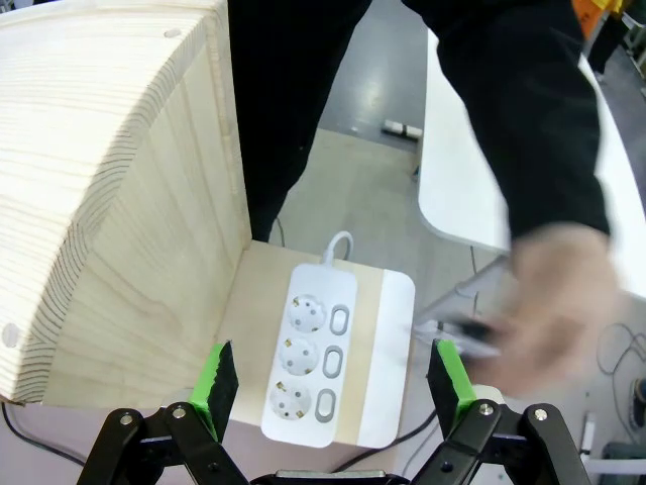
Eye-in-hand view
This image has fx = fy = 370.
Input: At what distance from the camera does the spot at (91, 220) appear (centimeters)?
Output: 11.2 centimeters
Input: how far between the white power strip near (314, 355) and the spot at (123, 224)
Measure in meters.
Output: 0.241 meters
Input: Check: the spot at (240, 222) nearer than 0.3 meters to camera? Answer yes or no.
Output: no
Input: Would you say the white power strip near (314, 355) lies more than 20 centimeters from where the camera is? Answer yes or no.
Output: yes
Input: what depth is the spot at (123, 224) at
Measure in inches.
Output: 5.4 inches
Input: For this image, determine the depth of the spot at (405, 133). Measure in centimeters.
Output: 175.3 centimeters
